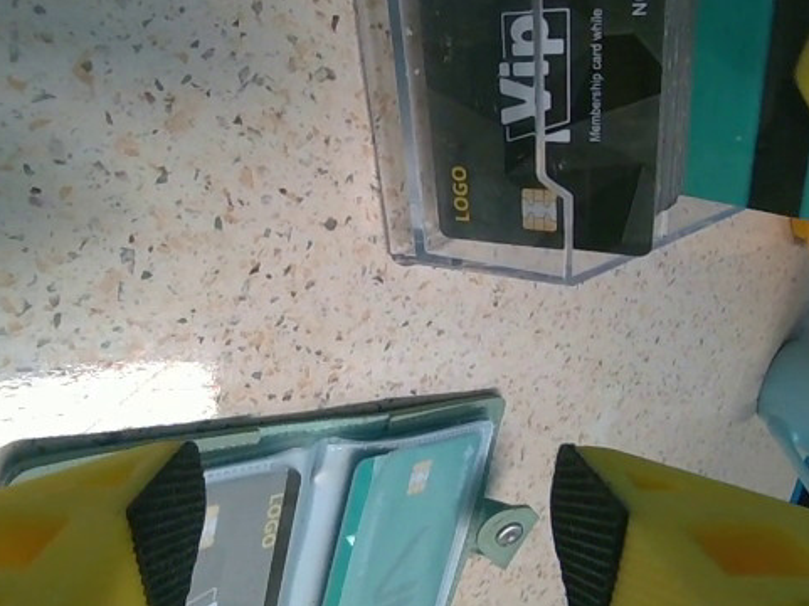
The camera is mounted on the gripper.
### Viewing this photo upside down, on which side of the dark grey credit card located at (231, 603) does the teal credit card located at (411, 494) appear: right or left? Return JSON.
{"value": "left"}

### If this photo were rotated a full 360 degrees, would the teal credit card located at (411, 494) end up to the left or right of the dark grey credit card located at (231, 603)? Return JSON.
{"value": "right"}

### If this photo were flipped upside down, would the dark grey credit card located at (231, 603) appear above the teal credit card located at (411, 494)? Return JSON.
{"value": "yes"}

